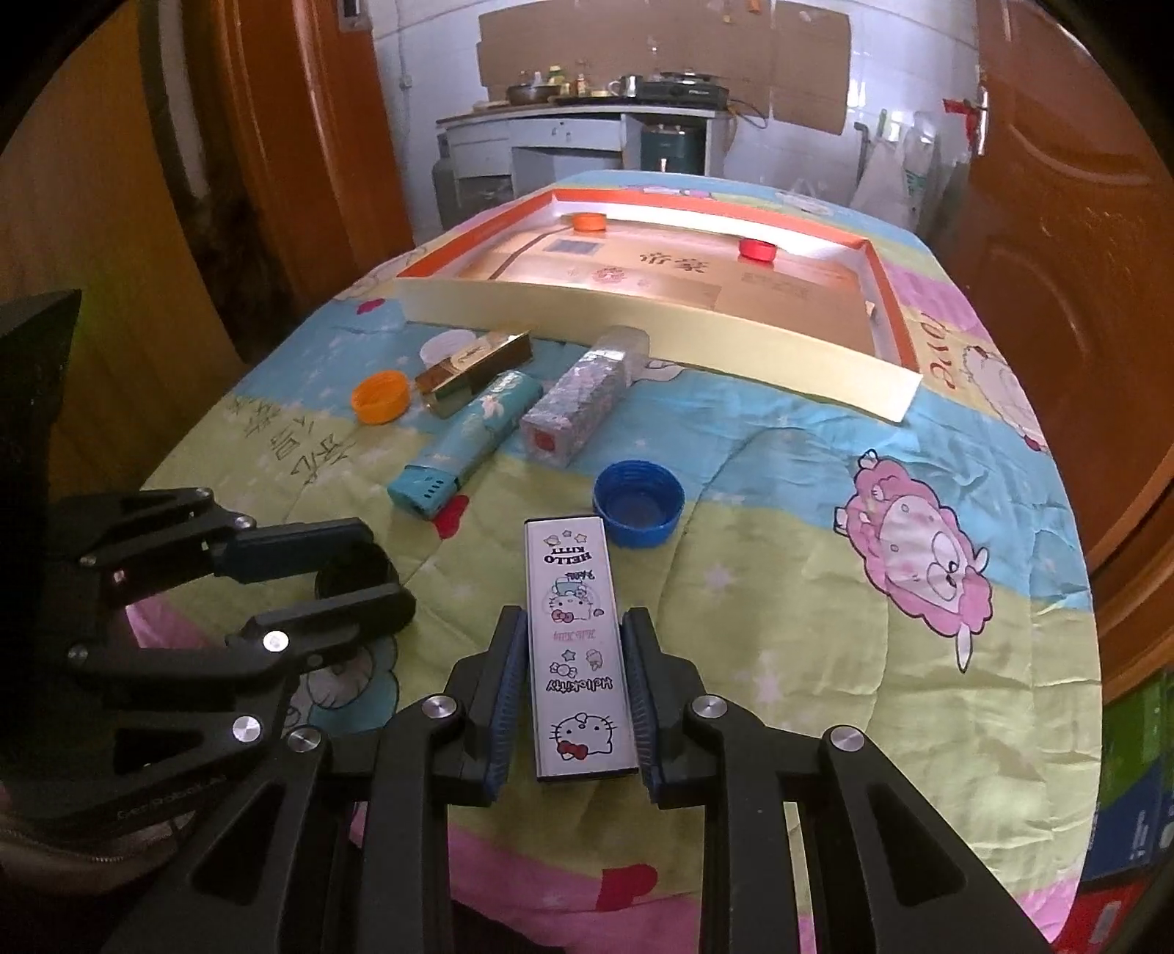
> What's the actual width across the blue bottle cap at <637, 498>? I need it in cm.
~3.1cm.
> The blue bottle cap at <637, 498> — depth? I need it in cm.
~16.0cm.
